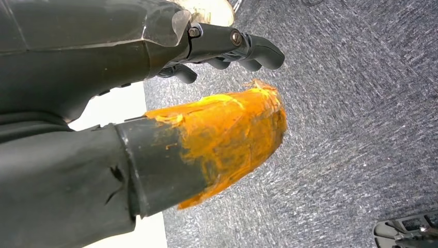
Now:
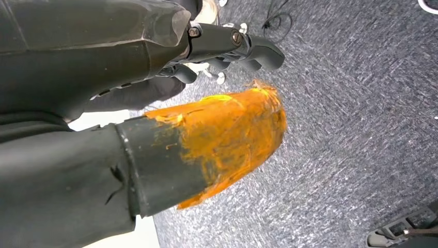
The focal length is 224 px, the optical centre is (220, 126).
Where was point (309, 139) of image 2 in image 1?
[331, 118]
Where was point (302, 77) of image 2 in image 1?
[336, 48]
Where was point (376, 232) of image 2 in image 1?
[386, 223]
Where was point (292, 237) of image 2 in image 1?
[294, 213]
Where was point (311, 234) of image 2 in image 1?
[315, 213]
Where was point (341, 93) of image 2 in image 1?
[379, 72]
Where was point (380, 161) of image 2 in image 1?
[409, 152]
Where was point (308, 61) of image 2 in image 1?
[348, 30]
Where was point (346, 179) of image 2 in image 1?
[365, 165]
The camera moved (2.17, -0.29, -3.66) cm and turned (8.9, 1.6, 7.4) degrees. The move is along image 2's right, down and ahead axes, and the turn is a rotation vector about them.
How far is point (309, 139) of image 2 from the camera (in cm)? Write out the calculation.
Same point in image 1: (331, 118)
Lens distortion: small
Without the rotation = (331, 118) rotated by (-8.9, -1.6, -7.4) degrees = (324, 139)
Parallax in x = 324 - 309 = 15 px
Pixels from centre = 324 - 220 = 104 px
Depth = (focal length · move right - pixels from centre · move ahead) / parallax = (224 · 2.17 - 104 · (-3.66)) / 15 = (486.08 - (-380.64)) / 15 = 866.72 / 15 = 57.8 cm
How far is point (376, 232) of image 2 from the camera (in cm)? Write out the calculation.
Same point in image 1: (386, 223)
Lens distortion: small
Without the rotation = (386, 223) rotated by (-8.9, -1.6, -7.4) degrees = (402, 241)
Parallax in x = 402 - 376 = 26 px
Pixels from centre = 402 - 220 = 182 px
Depth = (focal length · move right - pixels from centre · move ahead) / parallax = (224 · 2.17 - 182 · (-3.66)) / 26 = (486.08 - (-666.12)) / 26 = 1152.2 / 26 = 44.3 cm
